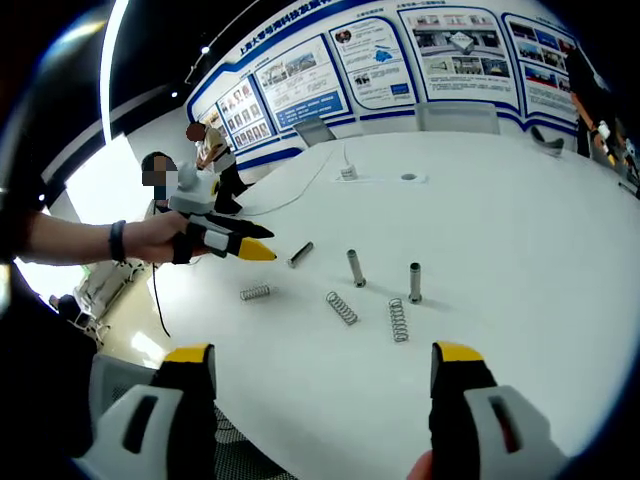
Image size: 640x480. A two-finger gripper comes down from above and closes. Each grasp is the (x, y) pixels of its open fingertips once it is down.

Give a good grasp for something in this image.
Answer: [[253, 306], [258, 282]]

